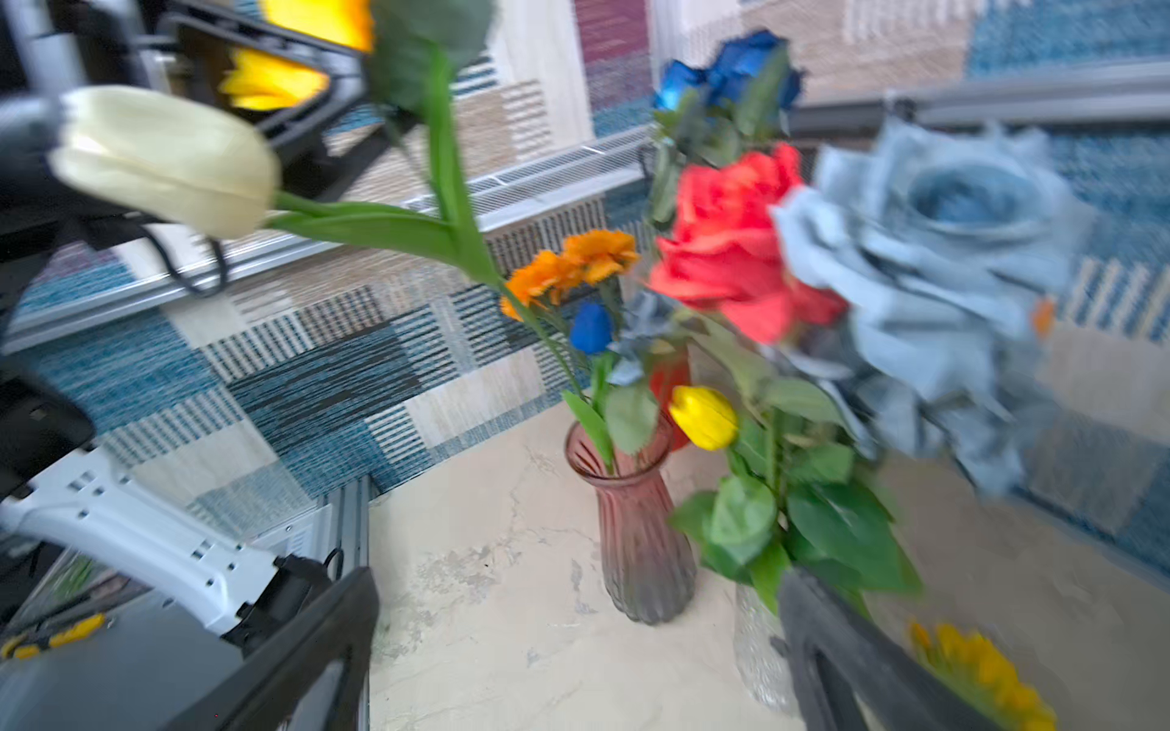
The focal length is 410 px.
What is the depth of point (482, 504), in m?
0.645
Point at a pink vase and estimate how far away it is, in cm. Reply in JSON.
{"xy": [648, 559], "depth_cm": 40.0}
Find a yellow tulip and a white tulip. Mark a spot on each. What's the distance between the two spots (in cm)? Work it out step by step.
Yellow tulip: at (701, 409), depth ≈ 25.8 cm
White tulip: at (156, 153), depth ≈ 12.7 cm
Offset across the image ≈ 22.6 cm
Depth offset = 25.8 - 12.7 = 13.1 cm
Straight-line distance = sqrt(offset across the image^2 + depth offset^2) = sqrt(22.6^2 + 13.1^2) = 26.1 cm
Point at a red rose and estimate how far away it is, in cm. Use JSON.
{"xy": [721, 267], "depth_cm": 16.1}
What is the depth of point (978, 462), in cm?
18.8
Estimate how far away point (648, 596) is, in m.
0.424
